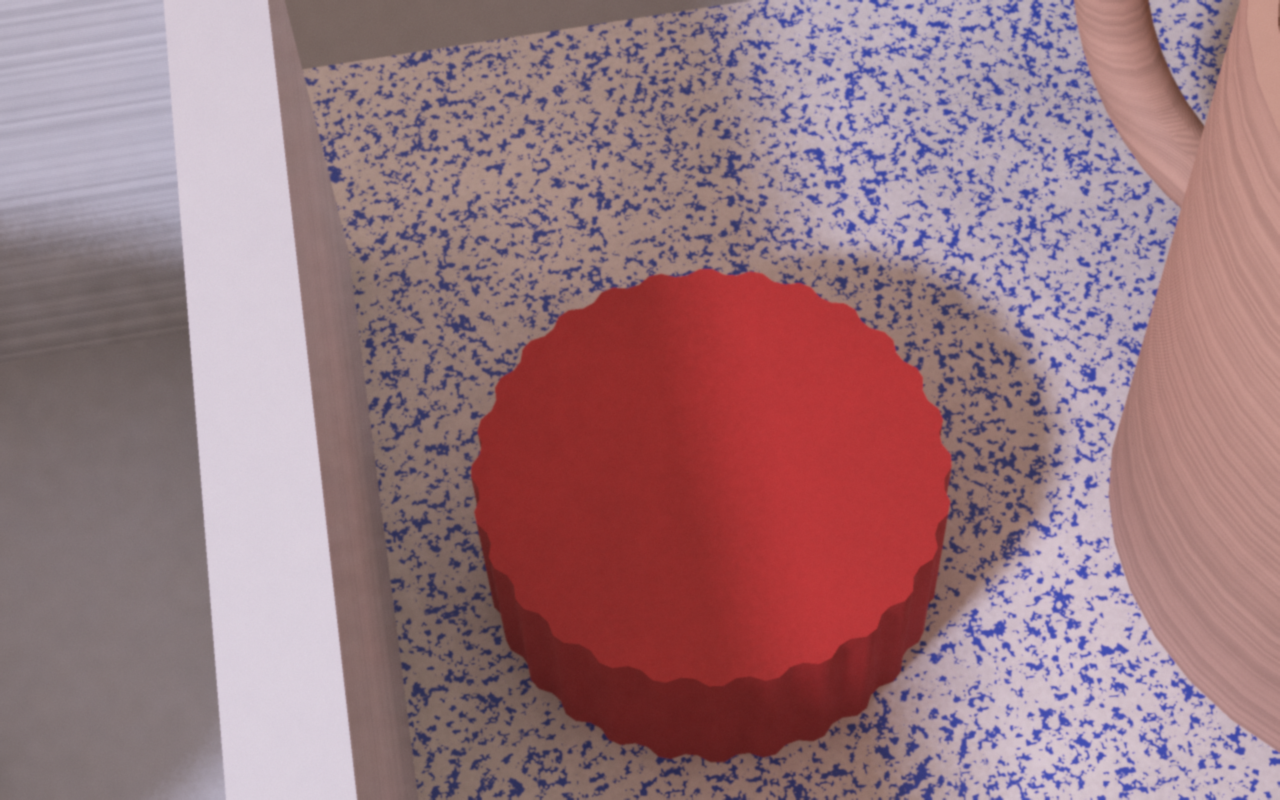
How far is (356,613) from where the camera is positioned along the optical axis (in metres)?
0.234

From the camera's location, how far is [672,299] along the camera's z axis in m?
0.291

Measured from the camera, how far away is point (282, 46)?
263 millimetres

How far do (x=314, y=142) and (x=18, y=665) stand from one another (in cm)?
7.9

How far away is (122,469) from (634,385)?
74mm

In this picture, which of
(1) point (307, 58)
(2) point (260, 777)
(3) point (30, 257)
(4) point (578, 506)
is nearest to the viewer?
(2) point (260, 777)

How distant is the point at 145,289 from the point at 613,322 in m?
0.067

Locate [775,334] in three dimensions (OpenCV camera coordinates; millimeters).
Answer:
(18, -9, 287)

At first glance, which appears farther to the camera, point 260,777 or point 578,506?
point 578,506

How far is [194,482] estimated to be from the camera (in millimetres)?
303

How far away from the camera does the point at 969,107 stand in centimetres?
33.6

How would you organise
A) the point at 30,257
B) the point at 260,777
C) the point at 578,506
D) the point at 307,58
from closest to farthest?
1. the point at 260,777
2. the point at 578,506
3. the point at 30,257
4. the point at 307,58

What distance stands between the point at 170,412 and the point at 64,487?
0.058ft

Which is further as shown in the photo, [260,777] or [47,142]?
[47,142]

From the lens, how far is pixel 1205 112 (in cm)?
33.4

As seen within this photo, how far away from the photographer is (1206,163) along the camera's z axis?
0.779 feet

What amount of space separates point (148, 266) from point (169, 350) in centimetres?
1.7

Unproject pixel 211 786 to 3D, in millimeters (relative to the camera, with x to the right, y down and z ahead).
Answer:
(-54, 49, 279)

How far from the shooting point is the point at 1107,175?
1.076 feet

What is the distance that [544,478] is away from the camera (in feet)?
0.910

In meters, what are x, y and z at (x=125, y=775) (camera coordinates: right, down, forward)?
(-0.065, 0.048, 0.280)

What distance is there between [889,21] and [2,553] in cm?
15.6

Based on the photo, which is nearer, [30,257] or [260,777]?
[260,777]
